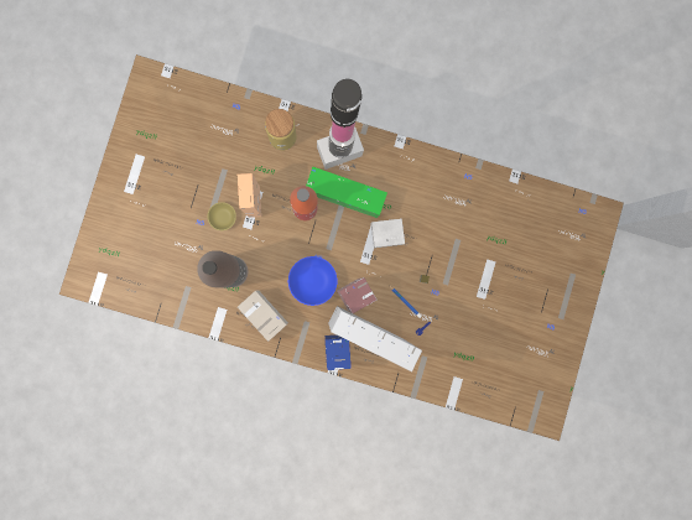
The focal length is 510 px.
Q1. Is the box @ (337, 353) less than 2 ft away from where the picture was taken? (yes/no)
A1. no

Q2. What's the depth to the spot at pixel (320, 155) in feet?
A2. roughly 4.8 ft

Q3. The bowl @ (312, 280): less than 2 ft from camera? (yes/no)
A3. no

